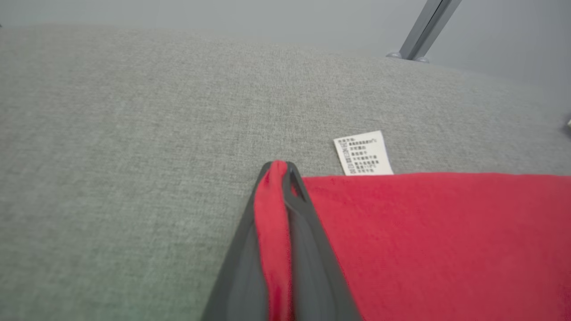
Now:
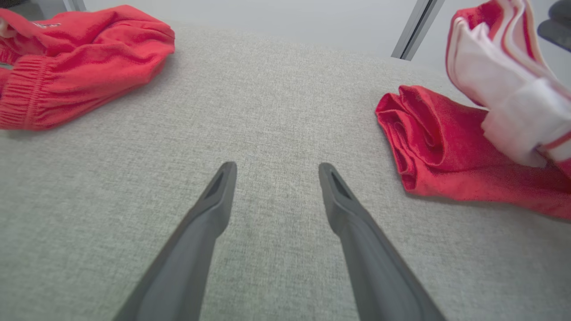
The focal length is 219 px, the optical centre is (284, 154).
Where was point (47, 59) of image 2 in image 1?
out of view
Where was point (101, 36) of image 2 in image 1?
out of view
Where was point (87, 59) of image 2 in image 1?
out of view
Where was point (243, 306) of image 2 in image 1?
out of view
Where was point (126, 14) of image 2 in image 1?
out of view
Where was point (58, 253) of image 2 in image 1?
out of view
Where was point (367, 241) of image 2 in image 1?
on the gripper
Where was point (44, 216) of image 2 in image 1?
out of view
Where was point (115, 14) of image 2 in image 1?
out of view
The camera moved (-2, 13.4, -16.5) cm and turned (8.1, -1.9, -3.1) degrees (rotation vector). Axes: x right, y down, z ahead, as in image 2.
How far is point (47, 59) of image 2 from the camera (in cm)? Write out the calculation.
Same point in image 1: out of view, so can't triangulate
Depth by eye ~ 14.3 cm
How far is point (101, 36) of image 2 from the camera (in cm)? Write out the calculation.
Same point in image 1: out of view, so can't triangulate
Depth by eye ~ 16.5 cm
